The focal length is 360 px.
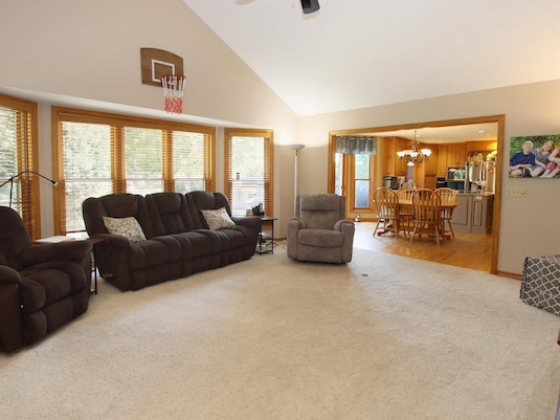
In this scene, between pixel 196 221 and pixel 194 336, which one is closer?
pixel 194 336

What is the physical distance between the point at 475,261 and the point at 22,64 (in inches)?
248

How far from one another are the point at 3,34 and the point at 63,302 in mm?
2567

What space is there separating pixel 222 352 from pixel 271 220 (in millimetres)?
3266

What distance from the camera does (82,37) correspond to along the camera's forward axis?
3.79 m

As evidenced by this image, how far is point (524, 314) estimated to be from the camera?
3.49m

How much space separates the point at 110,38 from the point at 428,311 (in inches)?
178

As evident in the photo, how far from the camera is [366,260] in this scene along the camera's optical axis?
5522 millimetres

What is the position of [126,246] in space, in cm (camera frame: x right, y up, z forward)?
(-166, -39, 378)

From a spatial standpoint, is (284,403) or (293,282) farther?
(293,282)

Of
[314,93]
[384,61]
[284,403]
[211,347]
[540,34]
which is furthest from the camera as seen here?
[314,93]

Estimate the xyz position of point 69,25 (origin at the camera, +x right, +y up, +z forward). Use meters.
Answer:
(-2.23, 1.95, 3.67)

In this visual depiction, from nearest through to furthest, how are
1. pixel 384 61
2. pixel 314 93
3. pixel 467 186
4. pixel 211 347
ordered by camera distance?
1. pixel 211 347
2. pixel 384 61
3. pixel 314 93
4. pixel 467 186

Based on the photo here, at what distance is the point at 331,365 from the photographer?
247cm

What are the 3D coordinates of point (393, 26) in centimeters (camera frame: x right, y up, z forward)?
(130, 212, 423)

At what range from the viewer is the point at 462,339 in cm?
292

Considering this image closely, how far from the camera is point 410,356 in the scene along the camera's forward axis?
2.62 m

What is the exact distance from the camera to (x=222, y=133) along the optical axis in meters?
6.12

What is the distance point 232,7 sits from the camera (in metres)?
4.55

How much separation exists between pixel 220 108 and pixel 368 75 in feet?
7.28

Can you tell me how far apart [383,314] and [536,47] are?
10.9ft

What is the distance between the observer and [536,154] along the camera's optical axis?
4.46 meters

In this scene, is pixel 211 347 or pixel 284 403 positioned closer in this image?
pixel 284 403
